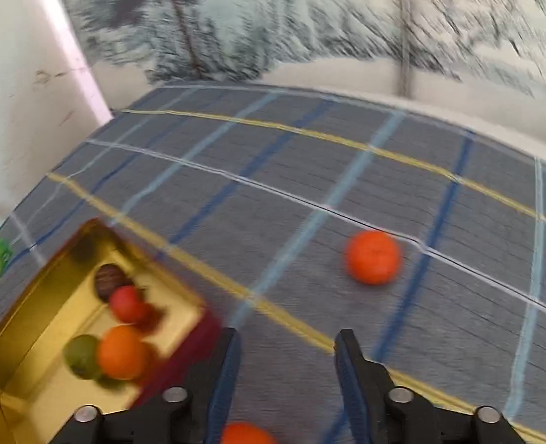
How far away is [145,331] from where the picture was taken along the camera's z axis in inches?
8.68

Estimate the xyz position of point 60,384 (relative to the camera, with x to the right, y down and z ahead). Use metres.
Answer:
(-0.192, 0.136, 0.193)

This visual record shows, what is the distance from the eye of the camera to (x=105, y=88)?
88.7 centimetres

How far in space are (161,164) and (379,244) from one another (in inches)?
12.05

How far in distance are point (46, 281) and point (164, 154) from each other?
0.241 meters

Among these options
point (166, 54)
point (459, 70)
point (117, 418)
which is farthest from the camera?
point (166, 54)

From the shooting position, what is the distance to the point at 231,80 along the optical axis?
27.20 inches

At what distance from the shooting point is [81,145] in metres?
0.532

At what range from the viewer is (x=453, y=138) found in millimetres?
330

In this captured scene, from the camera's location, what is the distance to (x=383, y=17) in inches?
17.17

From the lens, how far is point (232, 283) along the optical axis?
0.782 feet

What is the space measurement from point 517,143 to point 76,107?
127.8cm

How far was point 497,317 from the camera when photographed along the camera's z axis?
0.173m

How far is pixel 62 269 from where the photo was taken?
24.2cm

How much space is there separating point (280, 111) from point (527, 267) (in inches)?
14.67

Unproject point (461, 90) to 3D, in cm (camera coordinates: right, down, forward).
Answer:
(34.0, -25.3, 44.6)

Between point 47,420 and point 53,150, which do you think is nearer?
point 47,420

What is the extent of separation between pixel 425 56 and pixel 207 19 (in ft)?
1.539

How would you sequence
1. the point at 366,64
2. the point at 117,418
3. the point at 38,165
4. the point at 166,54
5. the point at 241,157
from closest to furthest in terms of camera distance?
the point at 117,418
the point at 241,157
the point at 366,64
the point at 166,54
the point at 38,165

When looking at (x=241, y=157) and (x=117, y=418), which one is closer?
(x=117, y=418)

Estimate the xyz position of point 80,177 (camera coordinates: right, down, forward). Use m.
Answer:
(-0.317, -0.081, 0.429)

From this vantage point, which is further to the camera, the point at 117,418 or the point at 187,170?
the point at 187,170

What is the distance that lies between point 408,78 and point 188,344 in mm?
575
